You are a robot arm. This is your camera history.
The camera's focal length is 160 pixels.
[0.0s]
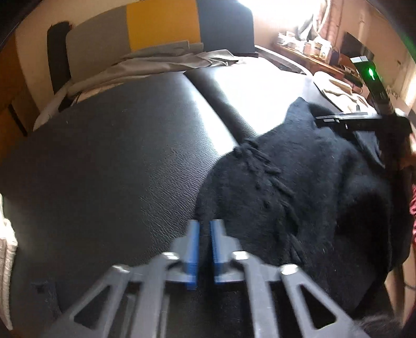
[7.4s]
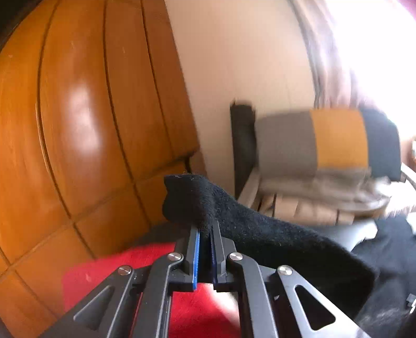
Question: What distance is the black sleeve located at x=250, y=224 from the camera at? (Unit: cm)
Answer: 15.1

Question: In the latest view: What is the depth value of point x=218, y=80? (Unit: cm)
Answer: 112.5

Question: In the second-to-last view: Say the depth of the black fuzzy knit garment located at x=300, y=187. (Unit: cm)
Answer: 13.8

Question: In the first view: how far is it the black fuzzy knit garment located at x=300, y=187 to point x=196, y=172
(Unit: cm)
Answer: 10.5

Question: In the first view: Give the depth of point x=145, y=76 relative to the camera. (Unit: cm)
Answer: 53.8

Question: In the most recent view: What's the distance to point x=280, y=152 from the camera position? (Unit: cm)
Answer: 90.2

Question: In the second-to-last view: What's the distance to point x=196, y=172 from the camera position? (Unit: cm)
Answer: 16.3

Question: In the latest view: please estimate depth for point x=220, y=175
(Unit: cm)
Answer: 142.6

